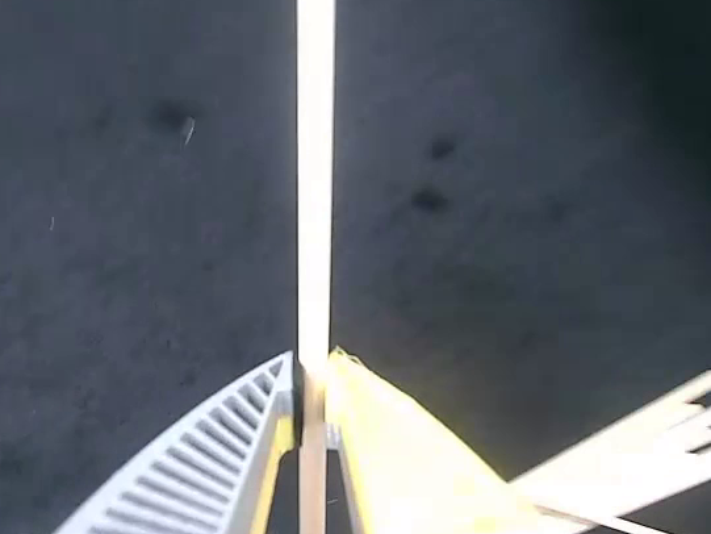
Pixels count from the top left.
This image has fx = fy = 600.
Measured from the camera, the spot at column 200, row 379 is 32 cm away.
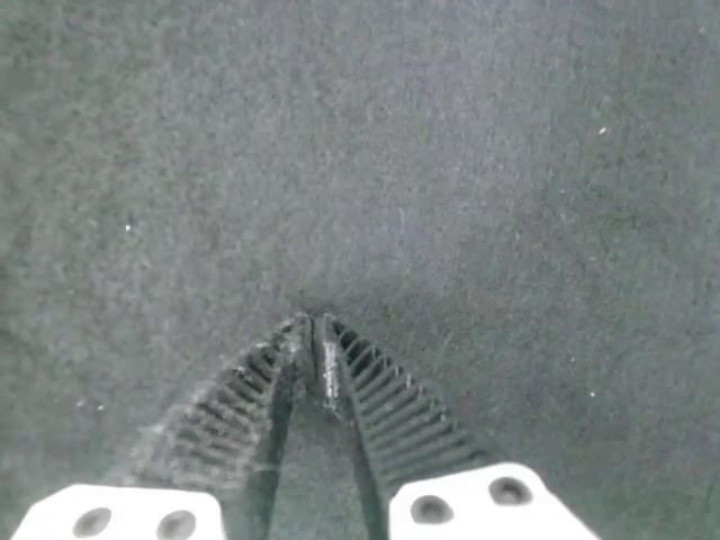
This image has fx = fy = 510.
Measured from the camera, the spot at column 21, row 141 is 11 cm away.
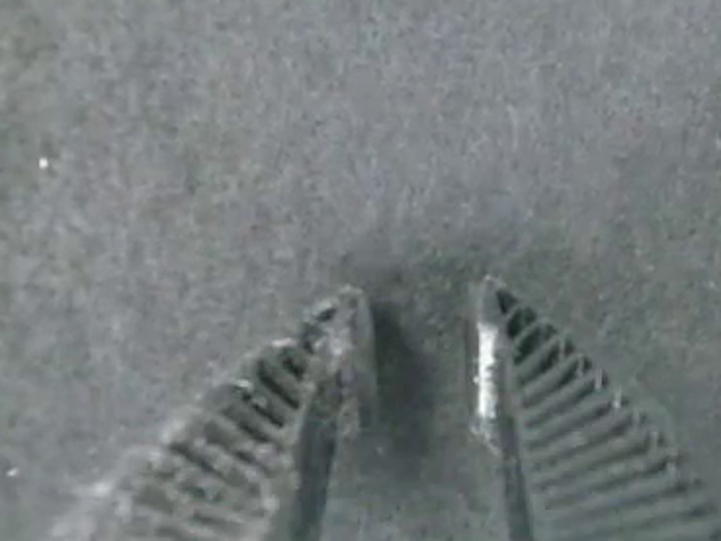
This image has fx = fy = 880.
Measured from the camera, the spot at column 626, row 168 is 12 cm away.
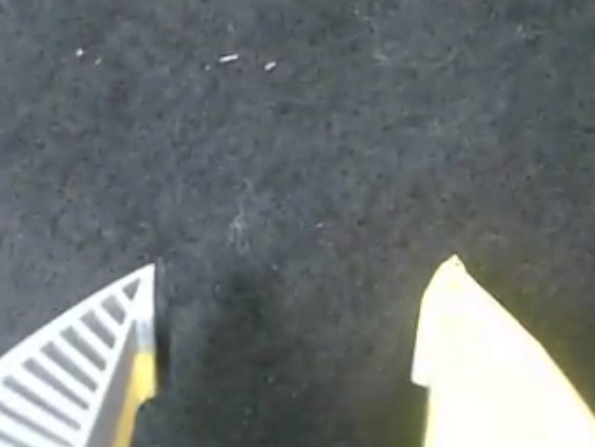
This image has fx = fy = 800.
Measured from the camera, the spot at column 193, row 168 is 14 cm away.
